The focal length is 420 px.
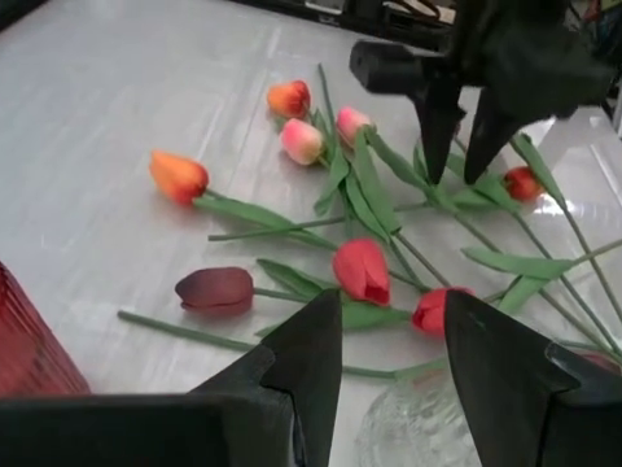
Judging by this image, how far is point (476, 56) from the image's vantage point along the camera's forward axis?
25.1cm

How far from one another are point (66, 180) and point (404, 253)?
26.6cm

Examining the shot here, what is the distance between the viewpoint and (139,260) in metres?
0.299

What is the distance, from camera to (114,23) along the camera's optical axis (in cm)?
49.6

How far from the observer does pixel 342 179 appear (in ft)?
1.130

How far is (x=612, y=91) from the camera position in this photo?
56.9 cm

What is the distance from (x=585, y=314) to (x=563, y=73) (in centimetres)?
20.8

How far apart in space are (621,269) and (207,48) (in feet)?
1.611

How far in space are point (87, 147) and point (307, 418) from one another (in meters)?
0.362

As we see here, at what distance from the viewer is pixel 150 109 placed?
408mm

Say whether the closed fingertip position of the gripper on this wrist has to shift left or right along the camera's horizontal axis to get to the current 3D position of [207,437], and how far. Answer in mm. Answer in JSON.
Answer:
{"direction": "left", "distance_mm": 31}

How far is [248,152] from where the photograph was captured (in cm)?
38.9

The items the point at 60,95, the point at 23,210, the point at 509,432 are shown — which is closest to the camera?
the point at 509,432

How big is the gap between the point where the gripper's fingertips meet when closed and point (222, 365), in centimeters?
17.9

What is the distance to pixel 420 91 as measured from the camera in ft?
0.859

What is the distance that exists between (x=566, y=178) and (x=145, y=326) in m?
0.438

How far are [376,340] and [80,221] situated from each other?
0.736 feet

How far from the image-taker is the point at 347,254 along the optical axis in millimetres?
283

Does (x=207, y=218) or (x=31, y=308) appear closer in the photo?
(x=31, y=308)

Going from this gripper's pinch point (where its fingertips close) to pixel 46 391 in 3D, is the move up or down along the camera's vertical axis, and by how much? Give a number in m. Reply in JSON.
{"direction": "down", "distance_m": 0.047}

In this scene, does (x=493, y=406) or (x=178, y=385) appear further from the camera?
(x=178, y=385)

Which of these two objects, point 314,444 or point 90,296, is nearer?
point 314,444

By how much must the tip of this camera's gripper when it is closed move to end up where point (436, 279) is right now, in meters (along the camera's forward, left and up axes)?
(0.216, -0.077, -0.016)

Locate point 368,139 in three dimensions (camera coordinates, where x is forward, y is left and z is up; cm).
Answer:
(37.8, -5.3, 8.5)

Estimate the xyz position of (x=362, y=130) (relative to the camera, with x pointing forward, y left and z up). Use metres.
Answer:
(0.379, -0.047, 0.093)

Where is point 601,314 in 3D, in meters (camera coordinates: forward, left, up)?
(0.320, -0.240, -0.067)

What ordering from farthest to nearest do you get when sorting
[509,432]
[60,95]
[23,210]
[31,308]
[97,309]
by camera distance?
[60,95], [23,210], [97,309], [31,308], [509,432]
